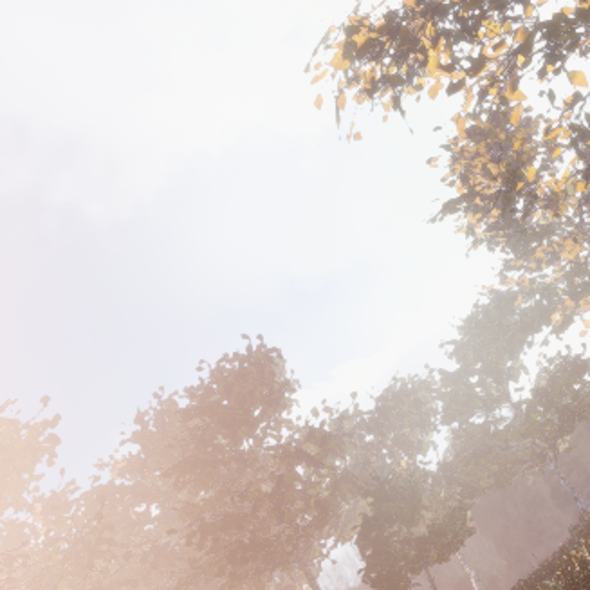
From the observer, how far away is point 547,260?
47587 millimetres

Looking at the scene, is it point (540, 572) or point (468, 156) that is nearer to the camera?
point (540, 572)

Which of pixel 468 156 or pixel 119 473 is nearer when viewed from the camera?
pixel 468 156

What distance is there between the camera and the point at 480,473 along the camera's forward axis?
4966 cm

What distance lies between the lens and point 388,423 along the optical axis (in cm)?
5946

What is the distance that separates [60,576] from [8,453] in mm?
13335

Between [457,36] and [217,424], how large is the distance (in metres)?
37.5

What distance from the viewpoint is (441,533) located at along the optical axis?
33425mm

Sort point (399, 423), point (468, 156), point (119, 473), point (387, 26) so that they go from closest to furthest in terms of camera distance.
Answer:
point (387, 26)
point (468, 156)
point (399, 423)
point (119, 473)

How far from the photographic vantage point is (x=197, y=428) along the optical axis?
51383 mm

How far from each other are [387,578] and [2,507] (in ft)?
142

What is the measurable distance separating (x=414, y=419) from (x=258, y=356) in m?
19.2

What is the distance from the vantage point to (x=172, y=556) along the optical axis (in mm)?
60503

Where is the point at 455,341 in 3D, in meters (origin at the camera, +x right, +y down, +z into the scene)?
(15.97, 4.10, 57.39)

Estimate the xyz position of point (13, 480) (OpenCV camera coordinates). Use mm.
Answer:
(-26642, 16850, 62050)

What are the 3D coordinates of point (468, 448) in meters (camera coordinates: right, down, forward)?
(16.31, 13.54, 55.99)

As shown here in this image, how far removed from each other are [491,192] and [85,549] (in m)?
46.9

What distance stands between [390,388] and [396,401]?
1359 mm

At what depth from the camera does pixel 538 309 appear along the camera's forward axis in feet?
159

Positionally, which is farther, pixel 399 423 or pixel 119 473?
pixel 119 473

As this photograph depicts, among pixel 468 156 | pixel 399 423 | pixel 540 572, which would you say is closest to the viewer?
pixel 540 572

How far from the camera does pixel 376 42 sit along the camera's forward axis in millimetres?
25684

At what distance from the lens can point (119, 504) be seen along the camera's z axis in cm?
7118
